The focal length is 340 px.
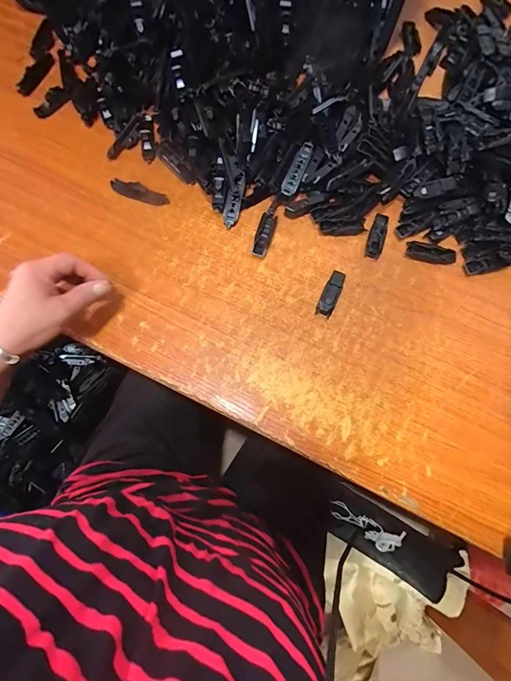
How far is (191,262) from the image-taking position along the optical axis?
0.466 m

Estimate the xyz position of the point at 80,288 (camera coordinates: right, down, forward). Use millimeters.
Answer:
(-191, -56, 374)

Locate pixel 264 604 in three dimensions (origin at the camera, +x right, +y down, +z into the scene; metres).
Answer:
(0.006, 0.180, 0.234)

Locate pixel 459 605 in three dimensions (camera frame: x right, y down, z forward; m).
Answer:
(0.343, 0.445, 0.576)

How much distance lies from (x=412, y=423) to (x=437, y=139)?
38.9 centimetres

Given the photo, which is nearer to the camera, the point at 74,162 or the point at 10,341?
the point at 10,341

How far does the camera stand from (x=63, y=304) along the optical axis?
0.352m

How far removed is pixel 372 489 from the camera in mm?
395

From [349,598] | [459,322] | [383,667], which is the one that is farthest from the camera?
[383,667]

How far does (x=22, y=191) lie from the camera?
468 millimetres

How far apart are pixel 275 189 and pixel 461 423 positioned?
38.2 cm

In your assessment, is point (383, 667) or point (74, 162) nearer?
point (74, 162)

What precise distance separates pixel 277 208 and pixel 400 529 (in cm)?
50.8

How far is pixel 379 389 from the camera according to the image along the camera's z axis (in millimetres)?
426

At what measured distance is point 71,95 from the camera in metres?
0.507

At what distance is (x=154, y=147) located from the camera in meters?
0.494

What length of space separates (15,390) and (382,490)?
0.723 meters

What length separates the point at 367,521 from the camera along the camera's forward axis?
52.7 centimetres

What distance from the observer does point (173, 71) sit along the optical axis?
1.510 feet

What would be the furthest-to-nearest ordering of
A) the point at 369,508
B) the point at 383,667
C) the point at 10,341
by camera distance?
1. the point at 383,667
2. the point at 369,508
3. the point at 10,341

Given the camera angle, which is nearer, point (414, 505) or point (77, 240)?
point (414, 505)

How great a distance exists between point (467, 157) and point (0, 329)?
599 mm

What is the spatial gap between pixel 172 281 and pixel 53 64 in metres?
0.405
